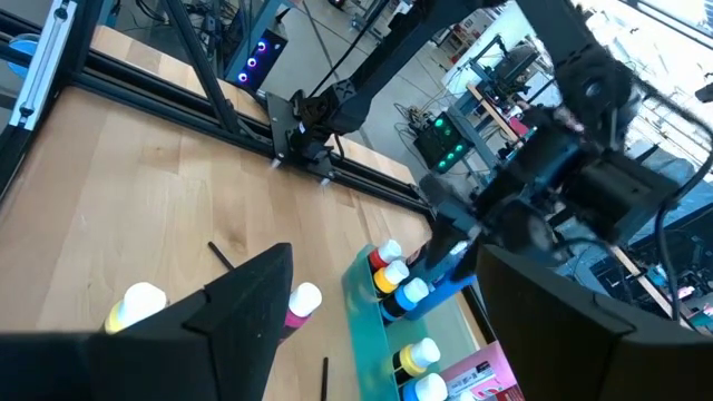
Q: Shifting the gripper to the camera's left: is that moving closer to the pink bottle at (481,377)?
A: no
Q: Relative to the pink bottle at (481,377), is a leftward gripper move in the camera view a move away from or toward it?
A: away from
